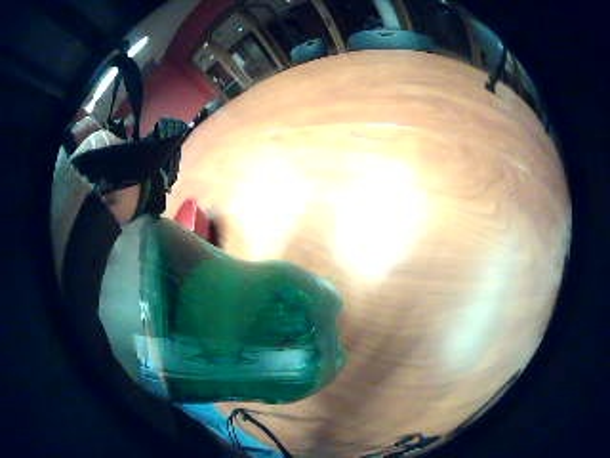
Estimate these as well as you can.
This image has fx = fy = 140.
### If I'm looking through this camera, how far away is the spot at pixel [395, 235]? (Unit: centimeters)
I'd say 10 centimeters.

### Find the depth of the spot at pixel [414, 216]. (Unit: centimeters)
10 centimeters, roughly.

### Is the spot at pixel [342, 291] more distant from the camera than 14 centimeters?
Nope

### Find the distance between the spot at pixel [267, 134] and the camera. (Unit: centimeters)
Approximately 20 centimeters.

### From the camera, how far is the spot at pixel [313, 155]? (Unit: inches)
Estimated at 6 inches.

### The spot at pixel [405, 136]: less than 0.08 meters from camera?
Nope

